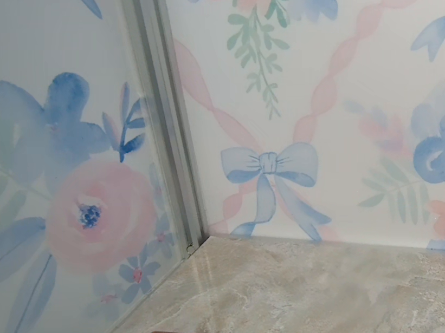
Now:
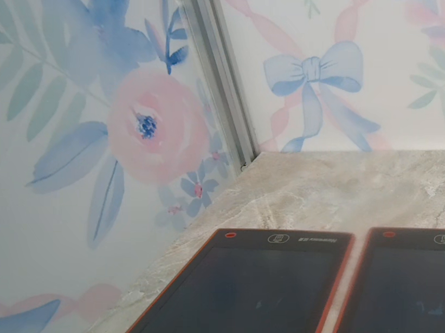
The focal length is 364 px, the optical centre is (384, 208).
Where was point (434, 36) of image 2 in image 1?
[384, 147]
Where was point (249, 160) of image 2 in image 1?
[196, 241]
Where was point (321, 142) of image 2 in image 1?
[272, 228]
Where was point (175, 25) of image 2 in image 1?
[134, 115]
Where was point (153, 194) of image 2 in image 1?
[86, 285]
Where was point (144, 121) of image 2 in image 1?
[88, 211]
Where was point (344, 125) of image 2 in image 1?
[296, 216]
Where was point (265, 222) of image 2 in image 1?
[204, 324]
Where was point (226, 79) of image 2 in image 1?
[181, 164]
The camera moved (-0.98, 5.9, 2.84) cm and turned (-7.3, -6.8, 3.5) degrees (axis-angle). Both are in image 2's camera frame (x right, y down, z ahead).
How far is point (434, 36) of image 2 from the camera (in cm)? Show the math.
Match in image 1: (384, 147)
Lens distortion: small, but non-square pixels can throw off triangulation
Depth ≈ 45.4 cm
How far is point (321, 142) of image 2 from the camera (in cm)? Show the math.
Match in image 1: (272, 228)
Lens distortion: small, but non-square pixels can throw off triangulation
Depth ≈ 55.1 cm
